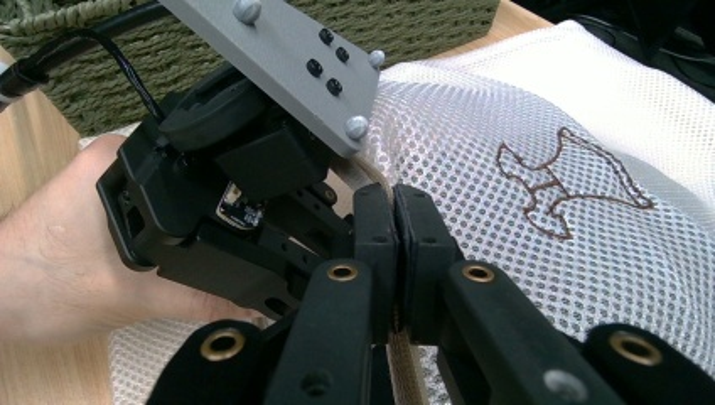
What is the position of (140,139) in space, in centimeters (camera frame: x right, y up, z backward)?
(-7.4, 2.2, -12.6)

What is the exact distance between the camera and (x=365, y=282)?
0.070 m

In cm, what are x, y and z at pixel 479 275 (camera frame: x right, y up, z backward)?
(2.5, -1.5, -7.5)

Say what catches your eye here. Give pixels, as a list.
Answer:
- brown stitched emblem (565, 181)

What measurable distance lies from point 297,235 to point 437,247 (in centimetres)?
9.3

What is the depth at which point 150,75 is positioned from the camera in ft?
0.732

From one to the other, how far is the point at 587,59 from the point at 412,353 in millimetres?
356

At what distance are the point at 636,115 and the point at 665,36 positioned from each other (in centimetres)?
156.4

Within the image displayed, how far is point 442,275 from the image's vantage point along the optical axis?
3.17 inches

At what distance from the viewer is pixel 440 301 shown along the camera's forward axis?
8.0cm

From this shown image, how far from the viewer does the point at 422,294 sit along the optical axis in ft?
0.268

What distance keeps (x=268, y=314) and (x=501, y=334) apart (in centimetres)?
10.1

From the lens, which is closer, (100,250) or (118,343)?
(100,250)

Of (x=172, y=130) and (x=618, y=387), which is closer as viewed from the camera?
(x=618, y=387)

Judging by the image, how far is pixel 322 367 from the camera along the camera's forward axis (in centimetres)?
5.1

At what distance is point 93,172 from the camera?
12.7cm

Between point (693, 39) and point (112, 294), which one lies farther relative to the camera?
point (693, 39)

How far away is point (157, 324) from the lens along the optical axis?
202mm
